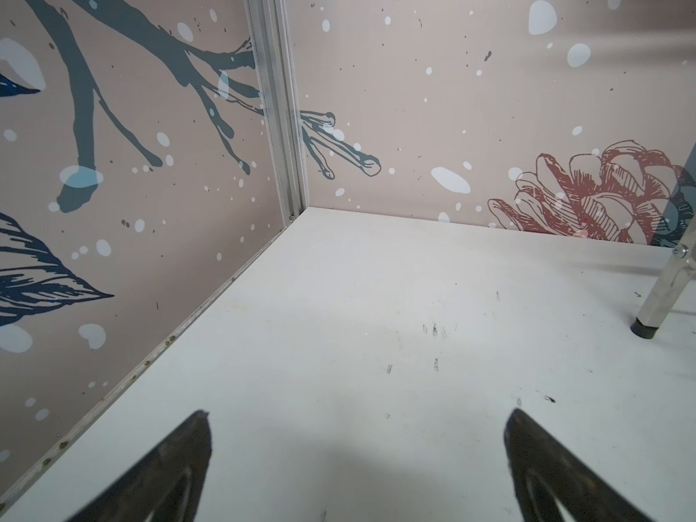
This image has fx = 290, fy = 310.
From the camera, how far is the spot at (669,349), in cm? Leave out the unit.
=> 25
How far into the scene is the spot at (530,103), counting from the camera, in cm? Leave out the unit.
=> 38
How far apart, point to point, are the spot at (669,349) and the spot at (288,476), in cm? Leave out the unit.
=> 32
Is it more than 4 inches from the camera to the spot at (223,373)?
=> yes
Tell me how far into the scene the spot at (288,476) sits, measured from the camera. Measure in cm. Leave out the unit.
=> 19
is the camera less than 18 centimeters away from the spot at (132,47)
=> no
